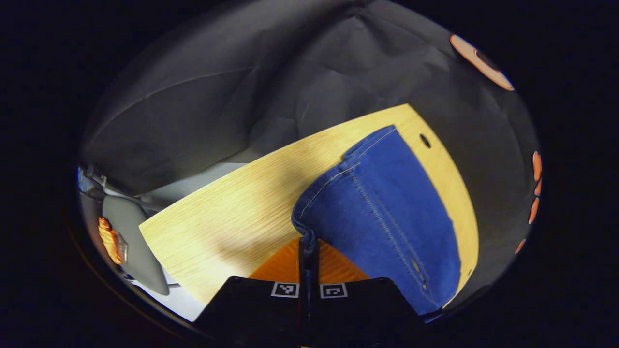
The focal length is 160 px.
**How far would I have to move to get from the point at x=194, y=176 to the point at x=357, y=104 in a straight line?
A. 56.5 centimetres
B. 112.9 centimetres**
B

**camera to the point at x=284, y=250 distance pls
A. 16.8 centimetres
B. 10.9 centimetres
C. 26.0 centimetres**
B

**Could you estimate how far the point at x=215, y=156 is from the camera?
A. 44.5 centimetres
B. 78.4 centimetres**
B

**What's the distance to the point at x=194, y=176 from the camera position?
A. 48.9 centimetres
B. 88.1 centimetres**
B

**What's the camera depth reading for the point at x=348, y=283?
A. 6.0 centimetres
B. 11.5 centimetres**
A

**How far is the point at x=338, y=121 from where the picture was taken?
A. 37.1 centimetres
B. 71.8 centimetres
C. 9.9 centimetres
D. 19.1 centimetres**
B

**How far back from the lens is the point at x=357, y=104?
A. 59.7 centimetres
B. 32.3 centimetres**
A

